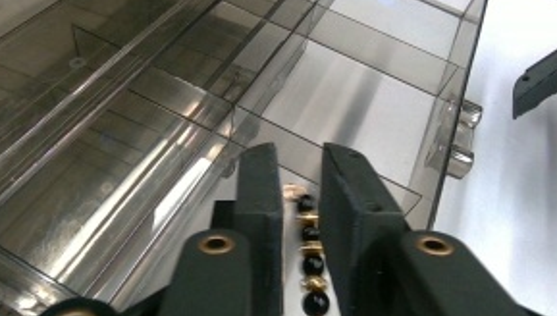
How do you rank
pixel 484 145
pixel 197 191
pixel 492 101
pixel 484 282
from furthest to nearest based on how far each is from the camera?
pixel 492 101, pixel 484 145, pixel 197 191, pixel 484 282

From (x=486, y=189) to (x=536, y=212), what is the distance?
0.028m

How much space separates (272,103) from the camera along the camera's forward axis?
0.850 ft

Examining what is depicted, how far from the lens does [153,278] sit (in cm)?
18.2

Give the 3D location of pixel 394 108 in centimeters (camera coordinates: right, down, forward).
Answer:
(7.3, -3.1, 27.0)

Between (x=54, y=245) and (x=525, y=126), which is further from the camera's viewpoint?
(x=525, y=126)

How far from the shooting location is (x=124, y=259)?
184 mm

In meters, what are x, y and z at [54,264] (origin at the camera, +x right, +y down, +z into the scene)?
(-0.097, 0.046, 0.177)

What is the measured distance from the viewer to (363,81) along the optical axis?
282 mm

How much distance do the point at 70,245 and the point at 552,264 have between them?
0.234 meters

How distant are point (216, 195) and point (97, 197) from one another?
58 mm

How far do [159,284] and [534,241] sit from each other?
0.626ft

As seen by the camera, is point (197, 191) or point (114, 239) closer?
point (114, 239)

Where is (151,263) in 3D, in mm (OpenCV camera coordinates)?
(-57, 47, 186)

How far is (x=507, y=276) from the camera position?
208mm

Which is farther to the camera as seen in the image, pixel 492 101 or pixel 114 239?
pixel 492 101

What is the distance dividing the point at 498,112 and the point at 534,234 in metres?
0.090

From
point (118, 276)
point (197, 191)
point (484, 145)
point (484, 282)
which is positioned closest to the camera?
point (484, 282)

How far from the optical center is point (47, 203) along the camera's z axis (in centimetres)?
19.4

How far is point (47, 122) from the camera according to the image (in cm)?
9.9

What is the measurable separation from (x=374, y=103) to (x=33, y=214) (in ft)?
0.666

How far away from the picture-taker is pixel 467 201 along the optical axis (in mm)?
233

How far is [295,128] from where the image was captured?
0.812 feet
